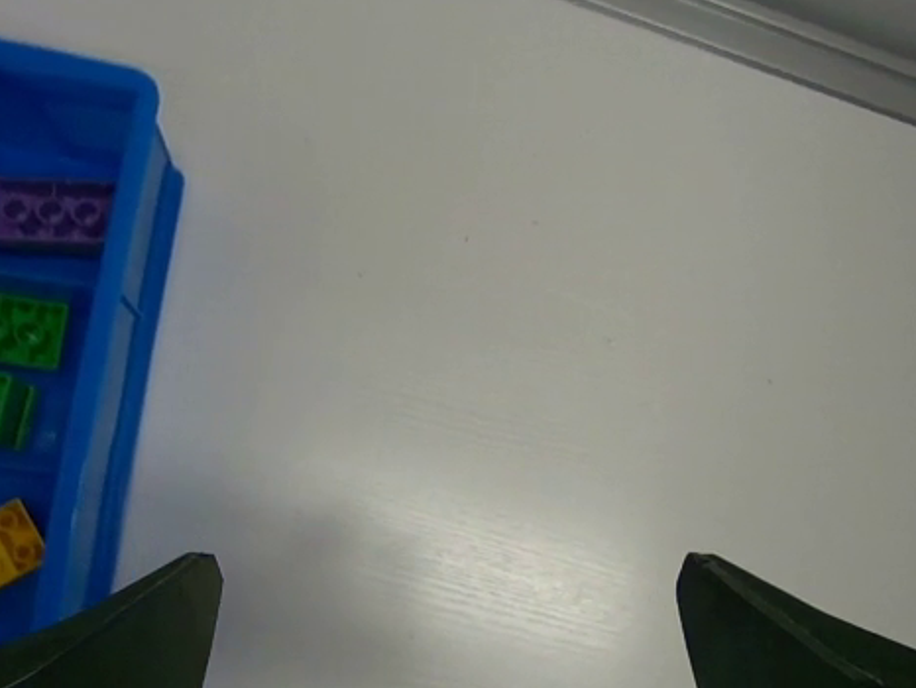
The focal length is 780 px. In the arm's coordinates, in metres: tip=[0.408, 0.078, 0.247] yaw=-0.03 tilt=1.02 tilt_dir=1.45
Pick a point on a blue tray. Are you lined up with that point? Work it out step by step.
Blue tray: at (50, 114)
Where the gripper would land if lowered straight down: (380, 572)
Offset right in the image ≈ -0.156 m
Offset up in the image ≈ 0.206 m
Image right, in the arm's axes = (cos(yaw), sin(yaw)) = (cos(-0.03), sin(-0.03)) = (1.000, -0.030)
Image up, in the arm's axes = (-sin(yaw), cos(yaw)) = (0.030, 1.000)
Move = offset right × image right + offset up × image up = -0.156 × (1.000, -0.030) + 0.206 × (0.030, 1.000) = (-0.150, 0.211) m
Target = tip + move = (0.408, 0.078) + (-0.150, 0.211) = (0.258, 0.289) m
Distance to move = √((-0.150)² + 0.211²) = 0.259 m
Lined up (within 0.02 m)? 0.259 ≥ 0.02, so no
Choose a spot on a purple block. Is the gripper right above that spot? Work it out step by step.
Purple block: at (59, 217)
Where the gripper would land if lowered straight down: (380, 572)
Offset right in the image ≈ -0.157 m
Offset up in the image ≈ 0.168 m
Image right, in the arm's axes = (cos(yaw), sin(yaw)) = (cos(-0.03), sin(-0.03)) = (1.000, -0.030)
Image up, in the arm's axes = (-sin(yaw), cos(yaw)) = (0.030, 1.000)
Move = offset right × image right + offset up × image up = -0.157 × (1.000, -0.030) + 0.168 × (0.030, 1.000) = (-0.152, 0.173) m
Target = tip + move = (0.408, 0.078) + (-0.152, 0.173) = (0.256, 0.251) m
Distance to move = √((-0.152)² + 0.173²) = 0.230 m
Lined up (within 0.02 m)? 0.230 ≥ 0.02, so no
